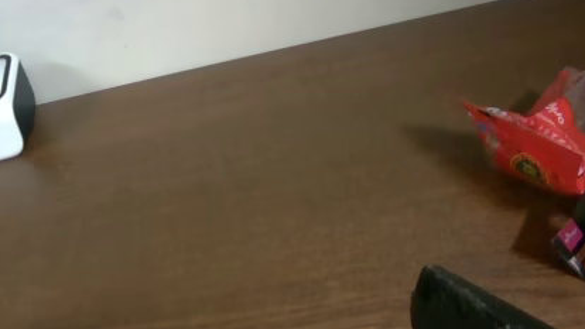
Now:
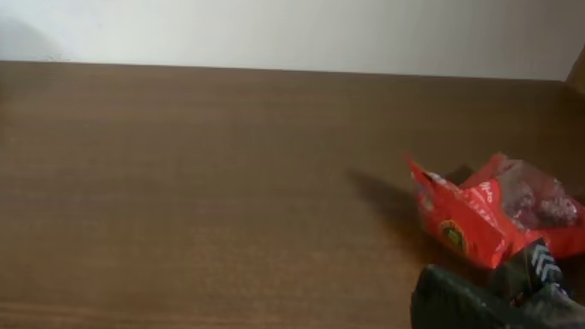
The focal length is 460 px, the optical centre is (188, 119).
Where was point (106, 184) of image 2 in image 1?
[161, 197]
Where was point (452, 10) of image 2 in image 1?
out of view
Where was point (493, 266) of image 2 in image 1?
[581, 191]
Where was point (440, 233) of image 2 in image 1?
[514, 169]
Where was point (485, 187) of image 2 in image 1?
[552, 108]
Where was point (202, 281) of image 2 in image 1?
[272, 271]
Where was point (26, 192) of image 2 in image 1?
[88, 222]
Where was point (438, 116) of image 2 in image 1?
[490, 45]
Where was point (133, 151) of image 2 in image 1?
[181, 159]
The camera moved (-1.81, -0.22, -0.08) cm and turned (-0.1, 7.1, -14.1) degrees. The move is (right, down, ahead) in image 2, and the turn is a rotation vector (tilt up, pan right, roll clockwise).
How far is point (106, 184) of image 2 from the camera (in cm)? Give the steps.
In image 1: (161, 197)
Lens distortion: small
Corrected for the turn = (161, 197) rotated by (0.1, -7.1, 14.1) degrees = (85, 181)
Disparity in x = 85 − 106 = -21 px
Pixels from centre = 85 − 188 = -103 px
Depth = (focal length × move right − pixels from centre × move ahead) ÷ disparity = (460 × (-1.81) − (-103) × (-0.08)) ÷ (-21) = (-832.6 − 8.24) ÷ (-21) = -840.84 ÷ (-21) = 40.0 cm
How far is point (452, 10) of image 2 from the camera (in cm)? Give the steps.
In image 1: out of view, so can't triangulate
Estimated depth ≈ 61.1 cm
